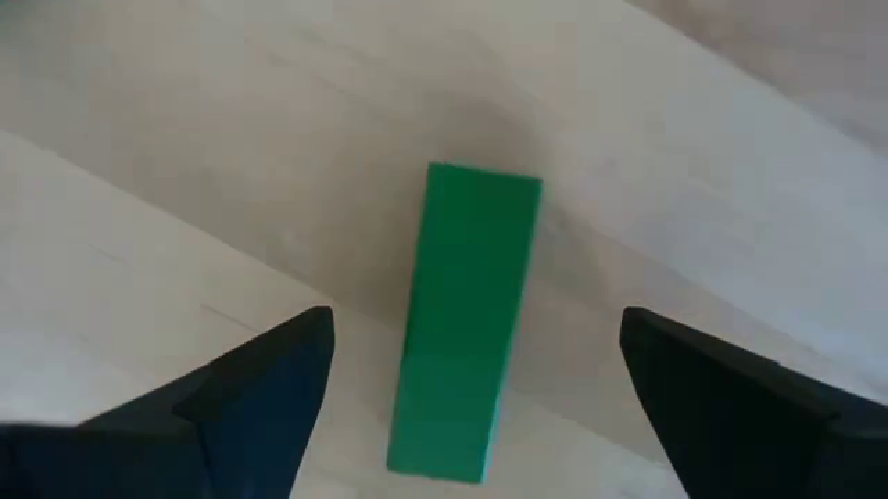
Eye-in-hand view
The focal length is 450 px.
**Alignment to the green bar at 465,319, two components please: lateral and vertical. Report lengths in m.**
0.005 metres to the left; 0.006 metres up

